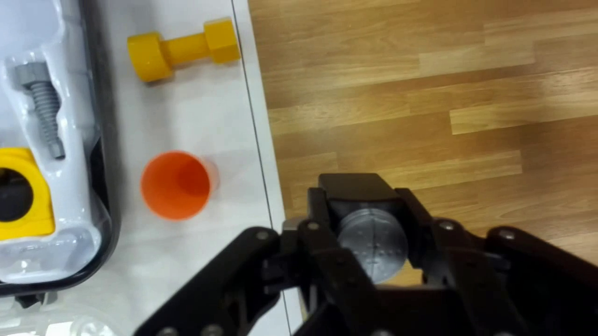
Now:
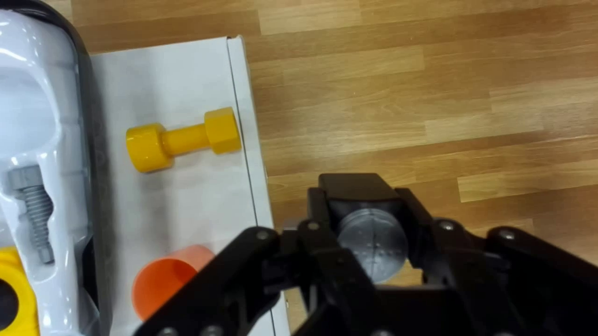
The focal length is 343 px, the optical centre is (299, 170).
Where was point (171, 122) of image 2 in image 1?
[171, 34]
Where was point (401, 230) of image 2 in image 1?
on the gripper
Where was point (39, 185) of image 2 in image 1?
[46, 81]
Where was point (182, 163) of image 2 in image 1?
[183, 76]
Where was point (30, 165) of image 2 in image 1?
[36, 62]
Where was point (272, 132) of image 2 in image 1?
[270, 65]
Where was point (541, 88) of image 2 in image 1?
[534, 21]
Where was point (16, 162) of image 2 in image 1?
[21, 60]
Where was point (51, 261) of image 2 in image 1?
[62, 156]
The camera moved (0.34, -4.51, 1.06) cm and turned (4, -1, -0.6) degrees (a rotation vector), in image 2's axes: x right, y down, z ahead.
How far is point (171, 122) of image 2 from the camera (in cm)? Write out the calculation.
Match in image 1: (171, 34)
Lens distortion: small
With the camera's turn undone = (171, 34) rotated by (-4, 1, 0.6) degrees = (182, 61)
Parallax in y = 61 - 122 = -61 px
Pixels from centre = 61 - 170 = -109 px
Depth = (focal length * move down - pixels from centre * move ahead) / parallax = (343 * (-4.51) - (-109) * 1.06) / (-61) = (-1546.93 - (-115.54)) / (-61) = -1431.39 / (-61) = 23.5 cm
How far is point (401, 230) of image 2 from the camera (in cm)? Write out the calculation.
Match in image 1: it moves with the camera, so can't triangulate
Depth ~ 13.9 cm
